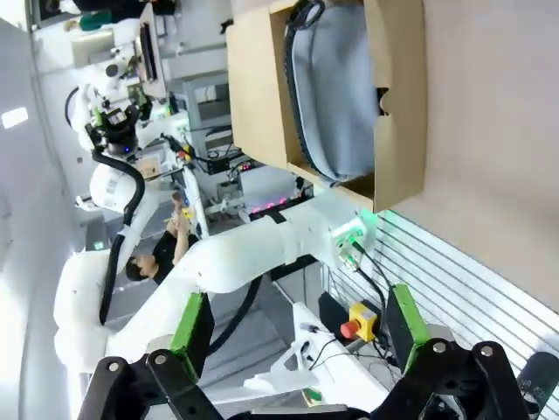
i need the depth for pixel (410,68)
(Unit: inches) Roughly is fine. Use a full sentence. The distance from the camera to pixel (410,68) is 11 in.
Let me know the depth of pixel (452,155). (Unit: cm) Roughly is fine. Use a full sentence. From the lens, pixel (452,155) is about 31 cm away.
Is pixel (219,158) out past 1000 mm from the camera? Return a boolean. True
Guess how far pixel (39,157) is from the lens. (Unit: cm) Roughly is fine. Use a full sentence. The distance from the camera to pixel (39,157) is 367 cm.
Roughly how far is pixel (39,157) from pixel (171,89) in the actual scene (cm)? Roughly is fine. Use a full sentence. The 3D distance between pixel (39,157) and pixel (171,89) comes to 313 cm.
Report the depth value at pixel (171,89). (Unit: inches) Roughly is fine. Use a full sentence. Pixel (171,89) sits 83 in from the camera.
